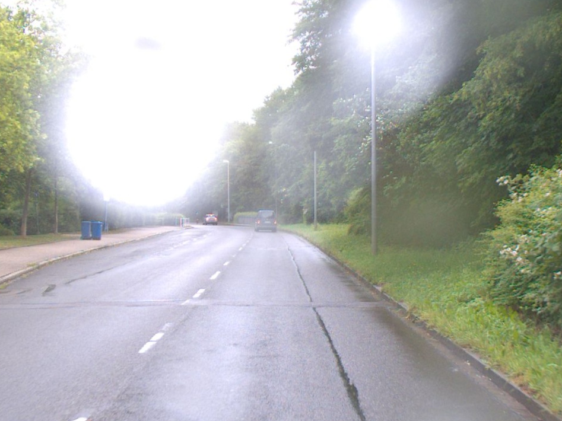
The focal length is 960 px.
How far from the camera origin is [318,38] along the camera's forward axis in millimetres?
38758

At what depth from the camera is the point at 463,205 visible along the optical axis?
26.3 meters

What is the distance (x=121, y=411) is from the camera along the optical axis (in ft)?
24.0

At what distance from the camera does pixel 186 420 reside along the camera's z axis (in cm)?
714

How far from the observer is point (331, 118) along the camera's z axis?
3631 cm

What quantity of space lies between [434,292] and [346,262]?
45.5ft

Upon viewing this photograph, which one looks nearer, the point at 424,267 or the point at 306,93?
the point at 424,267

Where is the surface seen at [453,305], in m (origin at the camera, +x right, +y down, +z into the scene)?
(2.38, 1.25, 13.16)

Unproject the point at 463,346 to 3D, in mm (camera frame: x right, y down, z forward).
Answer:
(2068, 1475, 10820)

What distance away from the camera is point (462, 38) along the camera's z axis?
73.6 ft

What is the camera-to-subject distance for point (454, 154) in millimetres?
23573

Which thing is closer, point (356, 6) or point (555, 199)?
point (555, 199)

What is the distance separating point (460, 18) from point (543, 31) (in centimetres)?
756

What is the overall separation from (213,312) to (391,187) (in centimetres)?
1441

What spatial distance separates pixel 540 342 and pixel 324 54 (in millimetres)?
29407

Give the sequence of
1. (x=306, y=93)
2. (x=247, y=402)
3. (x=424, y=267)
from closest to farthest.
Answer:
(x=247, y=402) → (x=424, y=267) → (x=306, y=93)

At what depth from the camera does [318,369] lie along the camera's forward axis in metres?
9.41

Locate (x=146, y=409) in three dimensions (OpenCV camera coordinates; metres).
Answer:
(-1.04, 1.47, 7.45)

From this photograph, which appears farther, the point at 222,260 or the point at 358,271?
the point at 222,260

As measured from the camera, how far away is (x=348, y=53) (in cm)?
3368

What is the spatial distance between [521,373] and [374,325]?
15.4 ft

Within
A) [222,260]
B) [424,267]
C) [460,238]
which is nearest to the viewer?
[424,267]

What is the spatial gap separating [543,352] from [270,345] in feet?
11.3
